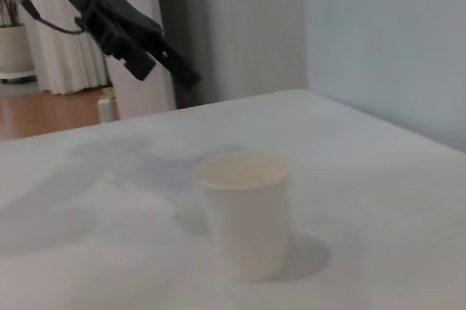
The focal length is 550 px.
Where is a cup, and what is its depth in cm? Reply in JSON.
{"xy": [245, 213], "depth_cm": 39.3}
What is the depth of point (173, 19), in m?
2.082
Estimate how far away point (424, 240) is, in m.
0.459
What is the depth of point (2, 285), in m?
0.437
